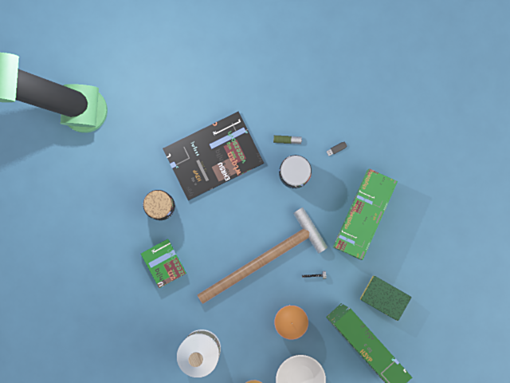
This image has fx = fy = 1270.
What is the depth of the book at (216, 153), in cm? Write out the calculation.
Physical size ≈ 19.4 cm
Endpoints: (175, 174), (251, 137)
Size in the image = √((251 - 175)² + (174 - 137)²) = 85 px
Depth = focal length · physical size / size in the image = 1270 · 19.4 / 85 = 289.9 cm
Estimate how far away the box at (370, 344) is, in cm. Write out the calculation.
Physical size ≈ 4.8 cm
Endpoints: (360, 354), (377, 339)
Size in the image = √((377 - 360)² + (354 - 339)²) = 23 px
Depth = focal length · physical size / size in the image = 1270 · 4.8 / 23 = 265.0 cm
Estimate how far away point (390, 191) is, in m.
2.887
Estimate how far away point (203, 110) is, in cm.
296.1
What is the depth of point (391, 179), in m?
2.888
